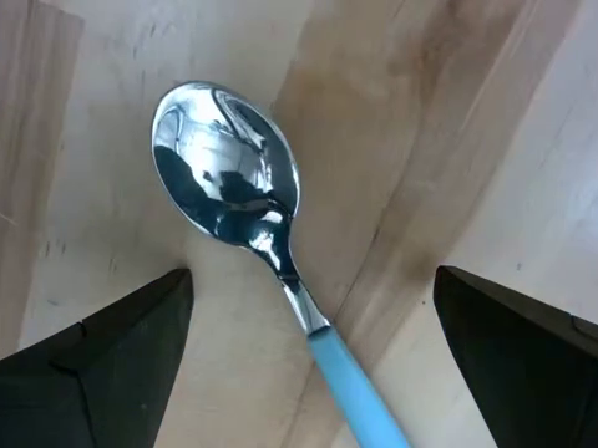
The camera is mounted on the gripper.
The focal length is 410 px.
1. Looking at the image, does the shiny spoon sit to the right of the end effector?
no
2. Along the tool's up/down axis, how far is the shiny spoon from the gripper's pointing line (m)?
0.036 metres up
3. What distance separates the shiny spoon from the camera (m)?
0.092 metres
